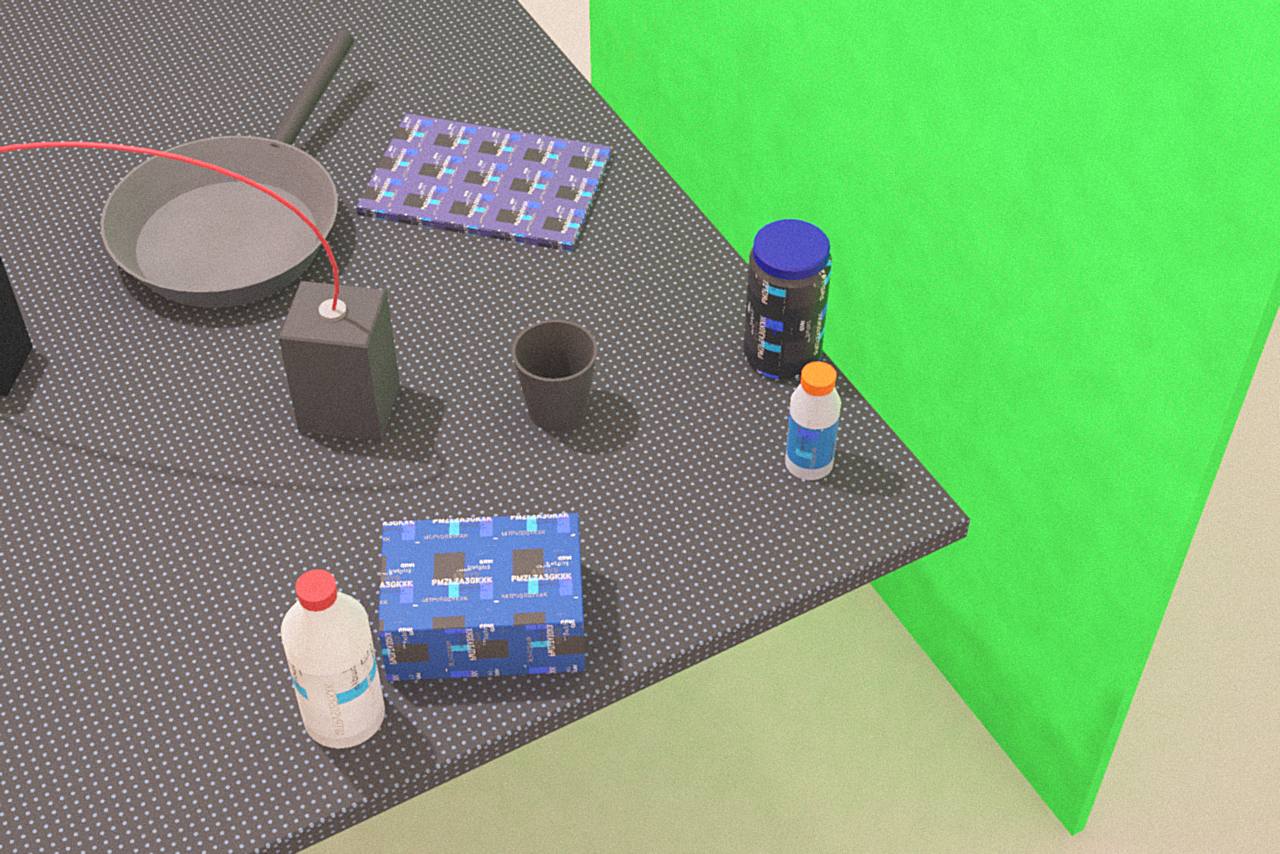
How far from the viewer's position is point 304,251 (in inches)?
73.41

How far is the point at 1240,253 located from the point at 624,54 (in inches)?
50.19

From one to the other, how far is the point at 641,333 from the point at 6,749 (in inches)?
27.80

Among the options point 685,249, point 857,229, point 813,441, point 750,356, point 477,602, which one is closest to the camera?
point 477,602

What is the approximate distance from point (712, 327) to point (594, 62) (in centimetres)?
113.0

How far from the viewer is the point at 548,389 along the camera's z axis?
1647 mm

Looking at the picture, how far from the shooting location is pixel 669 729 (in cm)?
245.6

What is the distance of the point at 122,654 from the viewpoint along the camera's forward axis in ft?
5.038

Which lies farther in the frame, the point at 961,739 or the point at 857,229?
the point at 961,739

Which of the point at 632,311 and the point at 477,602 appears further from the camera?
the point at 632,311

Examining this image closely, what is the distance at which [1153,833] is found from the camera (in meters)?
2.352

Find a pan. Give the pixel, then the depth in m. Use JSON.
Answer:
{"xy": [222, 217], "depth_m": 1.899}

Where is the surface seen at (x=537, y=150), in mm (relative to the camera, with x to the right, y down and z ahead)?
(-112, -301, 1962)

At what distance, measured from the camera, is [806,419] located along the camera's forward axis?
1.606m

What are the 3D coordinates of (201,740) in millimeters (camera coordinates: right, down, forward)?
(-360, 257, 1479)

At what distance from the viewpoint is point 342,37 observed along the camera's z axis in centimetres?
199.4

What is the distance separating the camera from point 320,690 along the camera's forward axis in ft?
4.632

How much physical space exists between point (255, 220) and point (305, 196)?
2.31 inches

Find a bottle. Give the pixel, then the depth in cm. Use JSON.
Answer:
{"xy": [813, 423], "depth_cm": 160.8}
